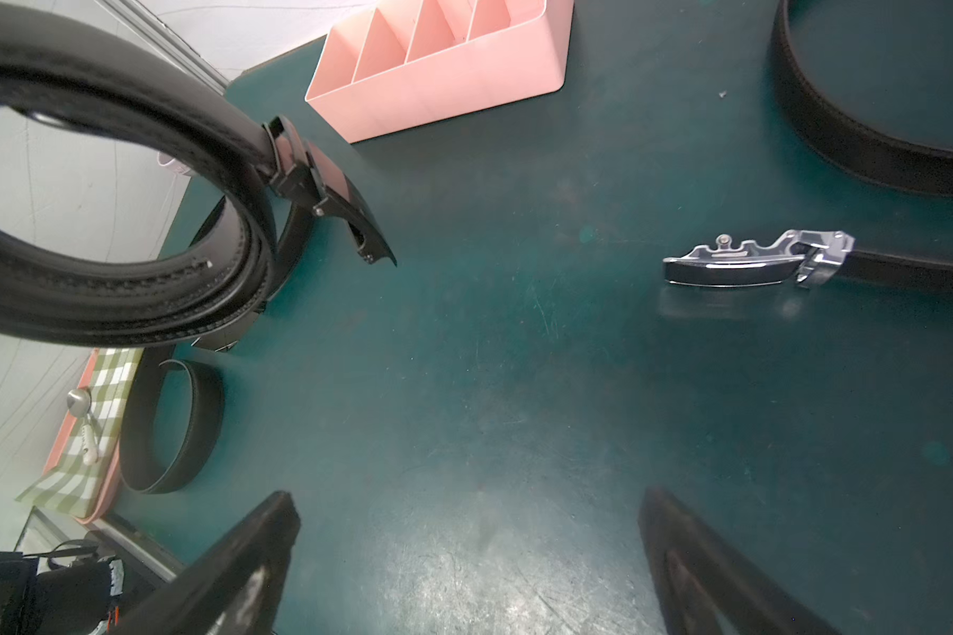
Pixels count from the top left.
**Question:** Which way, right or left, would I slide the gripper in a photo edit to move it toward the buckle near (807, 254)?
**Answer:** Right.

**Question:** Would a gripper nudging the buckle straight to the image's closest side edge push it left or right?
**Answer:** Right.

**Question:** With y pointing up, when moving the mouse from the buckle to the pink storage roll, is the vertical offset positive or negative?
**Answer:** Positive.

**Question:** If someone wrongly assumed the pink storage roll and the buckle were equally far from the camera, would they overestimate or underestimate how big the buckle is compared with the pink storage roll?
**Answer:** Overestimate.

